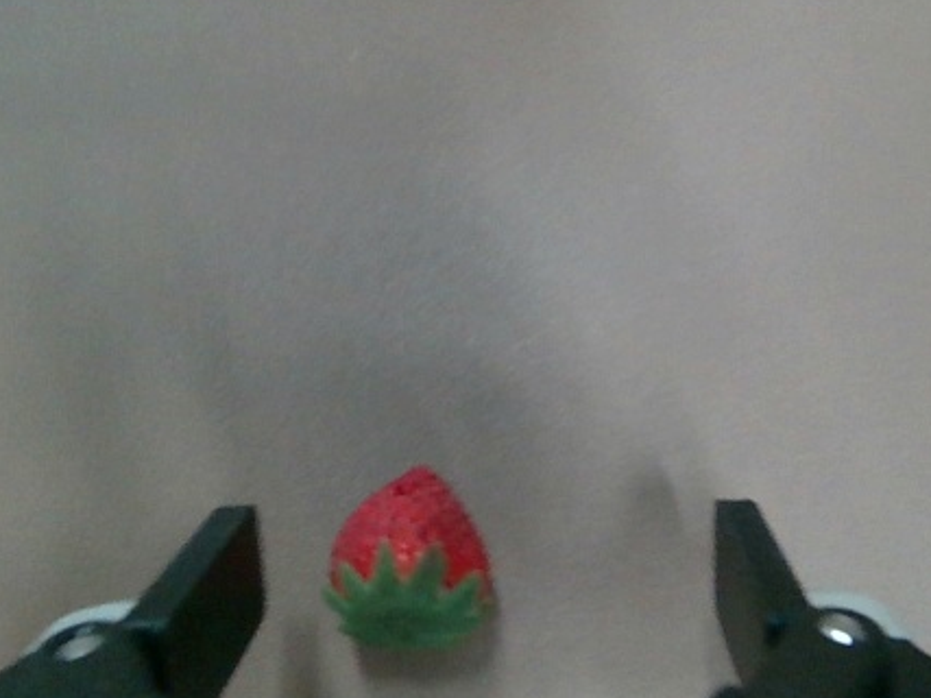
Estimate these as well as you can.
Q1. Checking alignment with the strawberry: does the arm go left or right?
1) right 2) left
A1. 2)

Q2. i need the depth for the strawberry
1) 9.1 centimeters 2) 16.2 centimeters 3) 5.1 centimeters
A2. 2)

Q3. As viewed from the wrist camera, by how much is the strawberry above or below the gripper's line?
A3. Down: 0.1 centimeters.

